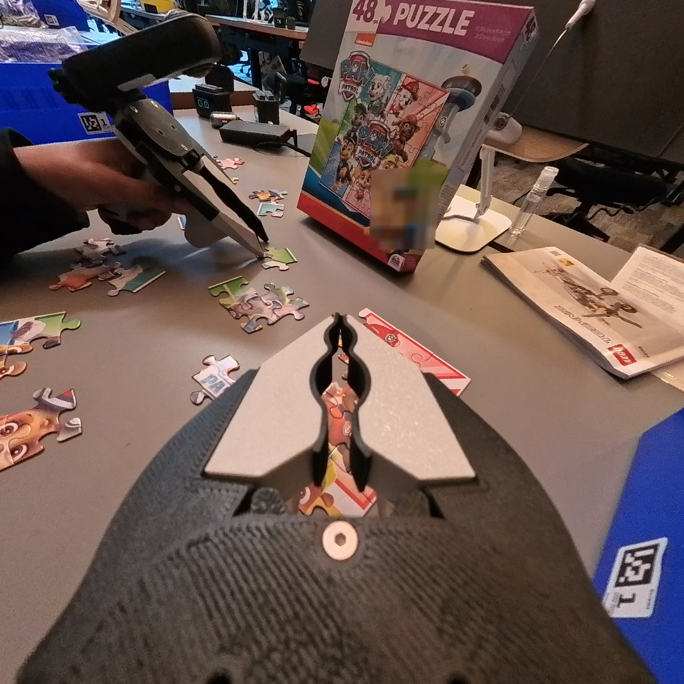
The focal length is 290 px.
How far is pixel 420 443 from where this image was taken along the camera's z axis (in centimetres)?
7.1

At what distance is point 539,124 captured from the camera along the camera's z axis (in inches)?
10.20

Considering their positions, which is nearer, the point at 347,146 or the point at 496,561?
the point at 496,561

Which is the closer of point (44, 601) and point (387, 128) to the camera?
point (44, 601)

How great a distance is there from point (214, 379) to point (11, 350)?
0.512ft

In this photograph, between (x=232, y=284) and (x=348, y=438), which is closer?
(x=348, y=438)

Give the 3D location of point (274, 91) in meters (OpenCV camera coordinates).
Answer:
(-0.160, -0.592, 0.678)

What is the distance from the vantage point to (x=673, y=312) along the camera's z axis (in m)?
0.338

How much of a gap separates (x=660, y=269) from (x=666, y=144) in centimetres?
27.6

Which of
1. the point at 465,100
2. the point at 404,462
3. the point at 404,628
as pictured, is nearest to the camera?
the point at 404,628

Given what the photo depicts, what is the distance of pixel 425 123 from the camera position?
266 mm

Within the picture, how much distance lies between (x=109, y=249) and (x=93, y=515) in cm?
27.5

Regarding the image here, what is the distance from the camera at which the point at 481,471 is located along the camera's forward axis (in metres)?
0.065

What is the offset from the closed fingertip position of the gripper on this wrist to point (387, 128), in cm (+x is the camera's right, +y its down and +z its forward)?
(4.6, -20.1, 13.7)

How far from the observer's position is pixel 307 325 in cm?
26.8

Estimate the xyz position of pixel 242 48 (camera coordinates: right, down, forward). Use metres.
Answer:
(-0.803, -2.368, 2.313)

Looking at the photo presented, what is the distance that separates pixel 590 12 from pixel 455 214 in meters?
0.224

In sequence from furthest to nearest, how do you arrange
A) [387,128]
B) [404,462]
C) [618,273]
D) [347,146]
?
[618,273] > [347,146] > [387,128] > [404,462]

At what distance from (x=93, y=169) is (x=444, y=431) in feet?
1.115

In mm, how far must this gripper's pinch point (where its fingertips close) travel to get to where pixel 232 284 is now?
188

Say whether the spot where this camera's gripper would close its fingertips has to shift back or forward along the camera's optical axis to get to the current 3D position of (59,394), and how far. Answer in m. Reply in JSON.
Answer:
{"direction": "forward", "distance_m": 0.047}

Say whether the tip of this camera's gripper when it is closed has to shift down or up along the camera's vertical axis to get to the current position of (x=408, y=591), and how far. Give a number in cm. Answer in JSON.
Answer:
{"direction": "down", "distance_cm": 5.3}

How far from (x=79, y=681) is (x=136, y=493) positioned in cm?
2.8

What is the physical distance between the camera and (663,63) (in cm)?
21.1

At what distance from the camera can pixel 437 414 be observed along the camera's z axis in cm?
7.9

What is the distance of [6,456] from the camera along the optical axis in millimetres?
171

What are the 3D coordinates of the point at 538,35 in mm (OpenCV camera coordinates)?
(159, -248, 232)
